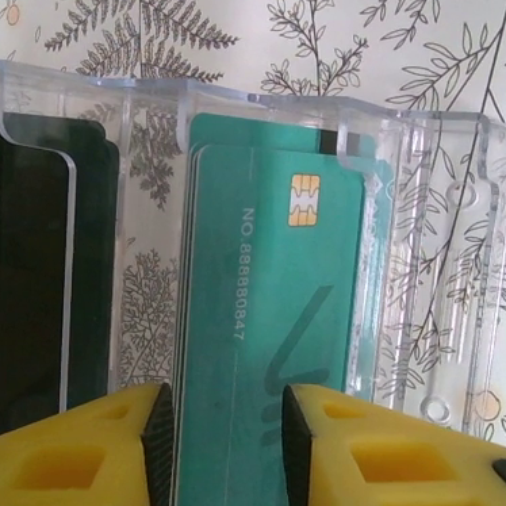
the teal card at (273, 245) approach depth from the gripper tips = 1.0in
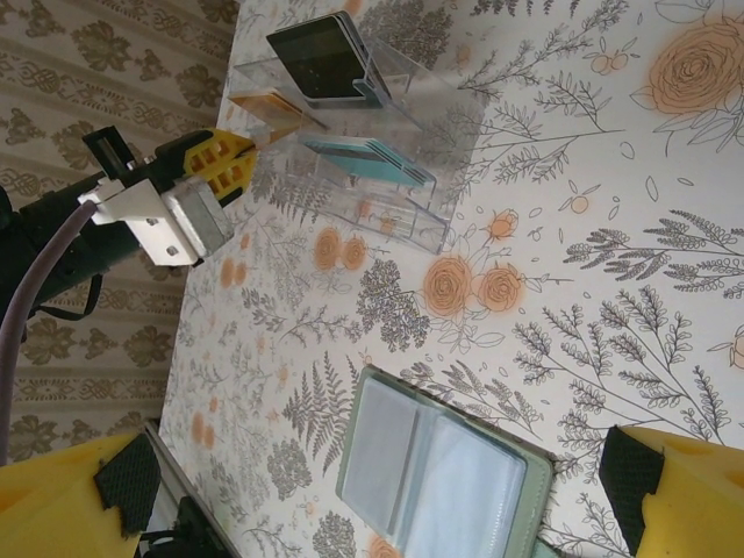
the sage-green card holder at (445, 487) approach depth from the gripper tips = 4.8in
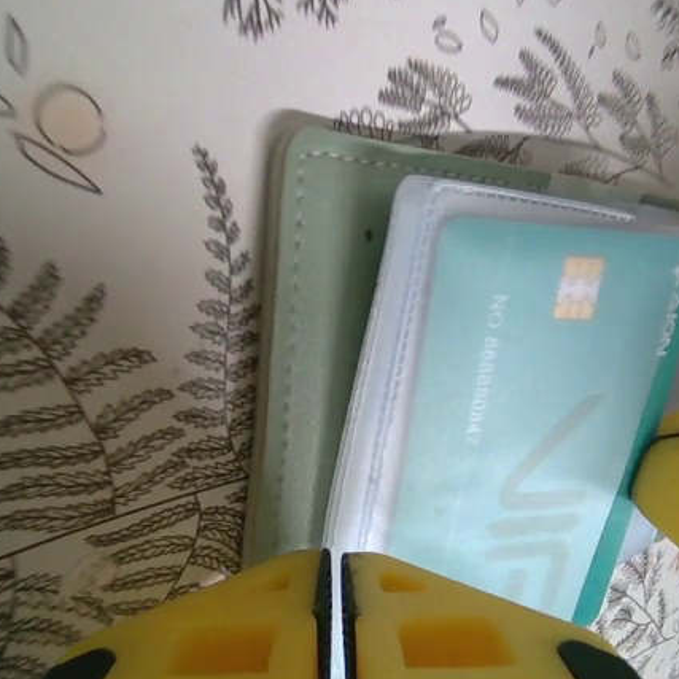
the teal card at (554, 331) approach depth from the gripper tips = 1.2in
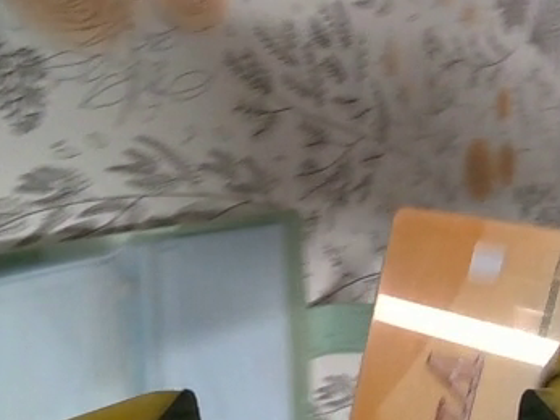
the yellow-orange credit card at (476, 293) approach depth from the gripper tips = 2.3in
